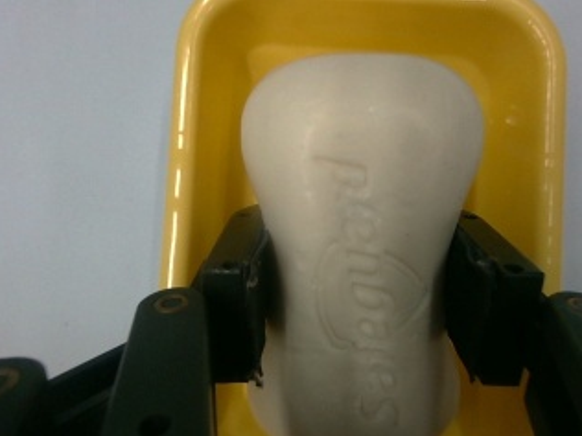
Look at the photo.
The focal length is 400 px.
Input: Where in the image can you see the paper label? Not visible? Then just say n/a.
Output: n/a
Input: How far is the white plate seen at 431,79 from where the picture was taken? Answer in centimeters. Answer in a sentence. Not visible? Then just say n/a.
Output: n/a
